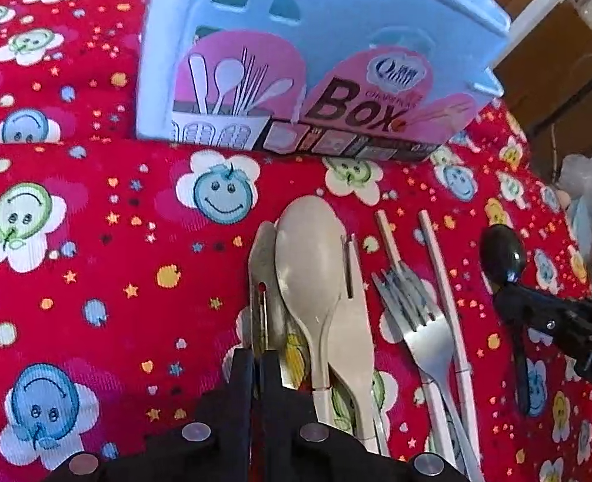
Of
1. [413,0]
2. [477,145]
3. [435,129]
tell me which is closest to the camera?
[413,0]

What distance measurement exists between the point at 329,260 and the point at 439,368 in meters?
0.074

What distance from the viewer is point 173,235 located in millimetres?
137

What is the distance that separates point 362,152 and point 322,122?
43 mm

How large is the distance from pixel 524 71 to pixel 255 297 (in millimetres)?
1413

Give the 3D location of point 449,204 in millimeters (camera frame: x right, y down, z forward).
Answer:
(98, -24, 216)

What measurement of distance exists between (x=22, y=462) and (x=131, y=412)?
46 mm

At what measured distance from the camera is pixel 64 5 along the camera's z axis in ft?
0.559

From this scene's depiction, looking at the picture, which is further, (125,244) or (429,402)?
(429,402)

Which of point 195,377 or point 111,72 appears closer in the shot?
point 195,377

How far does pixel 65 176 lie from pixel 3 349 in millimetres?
74

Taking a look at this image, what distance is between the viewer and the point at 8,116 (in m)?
0.137

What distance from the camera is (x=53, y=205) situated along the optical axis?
4.73 inches

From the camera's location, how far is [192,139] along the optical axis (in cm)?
15.9

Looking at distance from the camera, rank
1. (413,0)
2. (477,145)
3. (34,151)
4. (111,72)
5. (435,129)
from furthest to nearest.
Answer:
(477,145), (435,129), (111,72), (34,151), (413,0)

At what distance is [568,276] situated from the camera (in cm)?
25.9

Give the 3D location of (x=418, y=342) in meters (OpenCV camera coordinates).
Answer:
(0.056, 0.044, 0.152)

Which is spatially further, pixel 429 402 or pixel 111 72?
pixel 111 72

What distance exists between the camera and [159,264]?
130 millimetres

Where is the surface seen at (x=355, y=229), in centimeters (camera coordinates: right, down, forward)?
(2.9, -0.6, 17.5)

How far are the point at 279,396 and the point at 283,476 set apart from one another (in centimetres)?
2.9

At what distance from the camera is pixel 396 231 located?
186mm

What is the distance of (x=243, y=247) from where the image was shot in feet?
0.484
